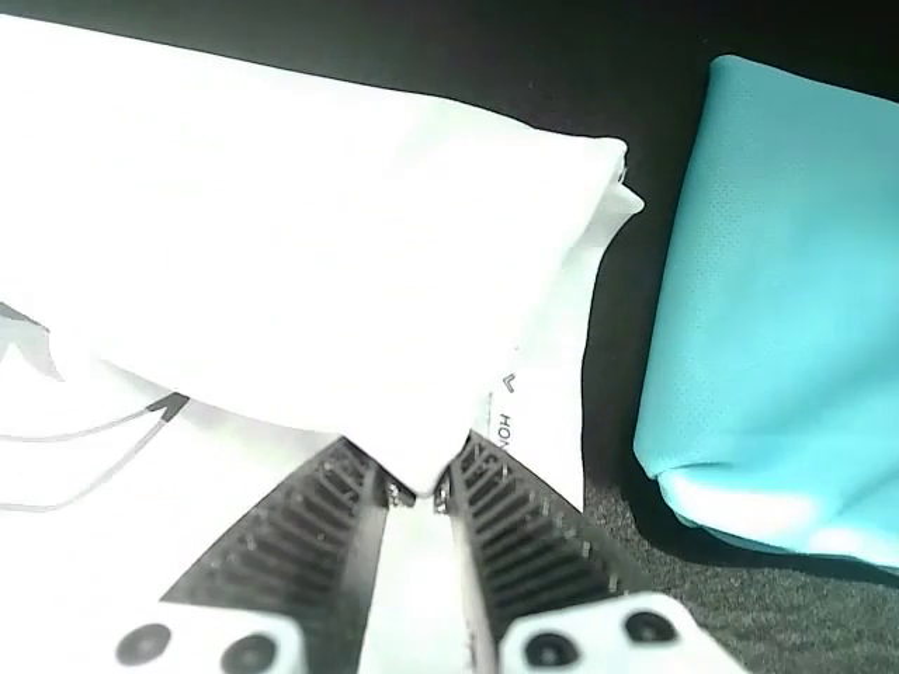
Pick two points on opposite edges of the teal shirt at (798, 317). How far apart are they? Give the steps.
Real span ≈ 14.0 cm
Opposite edges: (758, 548), (839, 88)
Span in the image = √((839 - 758)² + (548 - 88)²) = 467 px
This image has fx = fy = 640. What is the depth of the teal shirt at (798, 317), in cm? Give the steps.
Depth = focal length · real span / span in the image = 640 · 14.0 / 467 = 19.2 cm
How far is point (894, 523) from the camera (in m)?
0.18
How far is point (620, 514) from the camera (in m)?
0.21
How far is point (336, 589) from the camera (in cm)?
8.8
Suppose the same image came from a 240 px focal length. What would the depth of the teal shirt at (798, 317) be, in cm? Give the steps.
Depth = focal length · real span / span in the image = 240 · 14.0 / 467 = 7.2 cm
